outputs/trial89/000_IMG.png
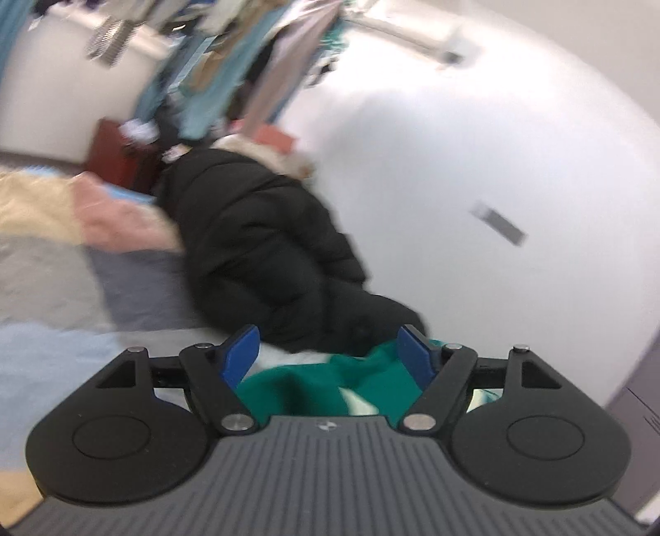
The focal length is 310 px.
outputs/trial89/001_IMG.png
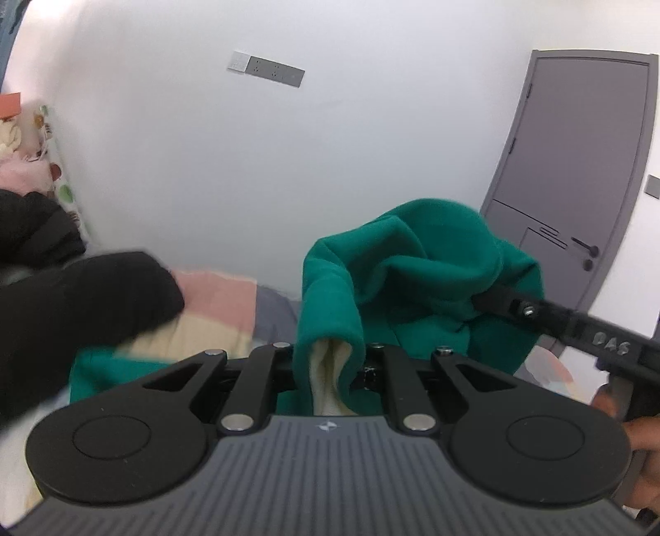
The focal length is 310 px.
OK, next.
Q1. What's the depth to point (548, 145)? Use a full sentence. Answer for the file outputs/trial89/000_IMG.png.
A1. Looking through the camera, point (548, 145) is about 56.7 inches away.

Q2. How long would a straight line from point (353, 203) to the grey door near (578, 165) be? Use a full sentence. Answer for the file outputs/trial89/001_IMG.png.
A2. Point (353, 203) and the grey door near (578, 165) are 52.6 inches apart.

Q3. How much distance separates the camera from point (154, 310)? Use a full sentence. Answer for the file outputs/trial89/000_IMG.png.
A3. Point (154, 310) is at a depth of 14.2 inches.

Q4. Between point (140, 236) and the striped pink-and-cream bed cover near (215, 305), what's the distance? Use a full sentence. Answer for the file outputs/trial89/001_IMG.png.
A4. The distance from point (140, 236) to the striped pink-and-cream bed cover near (215, 305) is 48.9 inches.

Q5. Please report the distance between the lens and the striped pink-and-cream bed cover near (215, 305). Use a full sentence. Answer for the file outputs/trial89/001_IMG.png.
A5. The depth at the striped pink-and-cream bed cover near (215, 305) is 20.7 inches.

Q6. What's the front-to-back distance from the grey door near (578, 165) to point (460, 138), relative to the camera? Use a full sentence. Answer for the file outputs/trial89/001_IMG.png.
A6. The difference in camera distance, point (460, 138) minus the grey door near (578, 165), is 17.7 inches.

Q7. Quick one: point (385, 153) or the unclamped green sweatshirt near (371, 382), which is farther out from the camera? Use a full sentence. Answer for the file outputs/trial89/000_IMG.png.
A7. Of the unclamped green sweatshirt near (371, 382) and point (385, 153), the more remote from the camera is point (385, 153).

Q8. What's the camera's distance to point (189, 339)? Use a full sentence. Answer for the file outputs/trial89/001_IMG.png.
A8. Looking through the camera, point (189, 339) is about 17.1 inches away.

